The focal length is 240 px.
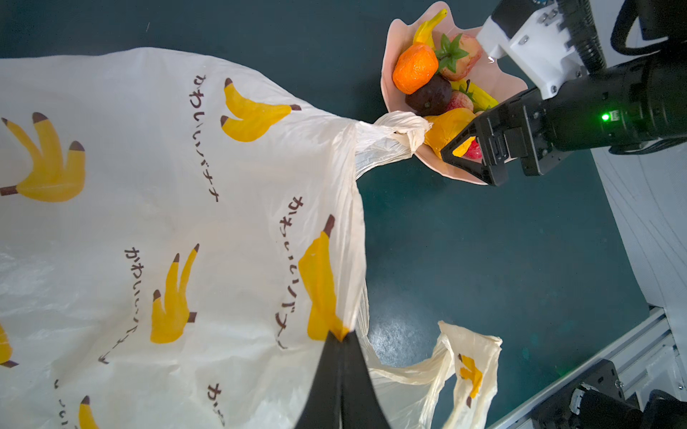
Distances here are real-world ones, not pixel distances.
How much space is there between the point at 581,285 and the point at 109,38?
2.618 feet

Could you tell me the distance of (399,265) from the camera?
0.344 meters

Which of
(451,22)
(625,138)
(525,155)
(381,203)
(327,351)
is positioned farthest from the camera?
(451,22)

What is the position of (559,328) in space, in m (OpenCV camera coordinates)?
(0.375, 0.186, 0.412)

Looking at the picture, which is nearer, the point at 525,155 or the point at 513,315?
the point at 525,155

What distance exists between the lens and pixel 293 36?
1.143 feet

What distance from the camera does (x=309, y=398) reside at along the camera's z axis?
64mm

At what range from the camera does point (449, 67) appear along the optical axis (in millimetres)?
343

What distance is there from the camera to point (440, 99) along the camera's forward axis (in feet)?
1.155

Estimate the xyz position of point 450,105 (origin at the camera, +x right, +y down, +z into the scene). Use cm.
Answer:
(16.5, -15.0, 36.2)

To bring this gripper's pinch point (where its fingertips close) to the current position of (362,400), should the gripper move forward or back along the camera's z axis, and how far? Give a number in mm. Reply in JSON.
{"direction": "back", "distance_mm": 31}

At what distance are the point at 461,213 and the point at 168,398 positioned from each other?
401mm

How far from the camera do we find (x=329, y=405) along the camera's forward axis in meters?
0.062

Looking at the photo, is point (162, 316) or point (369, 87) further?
point (369, 87)

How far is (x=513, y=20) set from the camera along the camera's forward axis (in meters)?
0.193

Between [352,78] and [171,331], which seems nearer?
[171,331]

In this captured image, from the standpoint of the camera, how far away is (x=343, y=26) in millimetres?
376

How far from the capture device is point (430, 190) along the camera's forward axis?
0.379 meters

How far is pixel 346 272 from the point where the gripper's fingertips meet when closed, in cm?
2.8

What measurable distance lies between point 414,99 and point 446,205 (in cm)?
16.0

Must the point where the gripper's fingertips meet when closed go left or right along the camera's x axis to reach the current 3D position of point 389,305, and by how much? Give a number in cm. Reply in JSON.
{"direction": "right", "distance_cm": 6.8}

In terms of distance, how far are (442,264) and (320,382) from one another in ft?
1.109

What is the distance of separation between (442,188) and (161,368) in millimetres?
386

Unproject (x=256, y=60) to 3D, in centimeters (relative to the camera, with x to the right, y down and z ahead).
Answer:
(-11.4, -19.2, 32.6)

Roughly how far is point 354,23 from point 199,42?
0.229m

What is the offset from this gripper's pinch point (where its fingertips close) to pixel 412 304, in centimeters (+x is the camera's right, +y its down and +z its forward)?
(10.2, 7.2, 24.7)

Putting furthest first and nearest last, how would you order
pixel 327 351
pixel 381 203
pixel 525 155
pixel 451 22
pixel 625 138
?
pixel 451 22, pixel 381 203, pixel 525 155, pixel 625 138, pixel 327 351
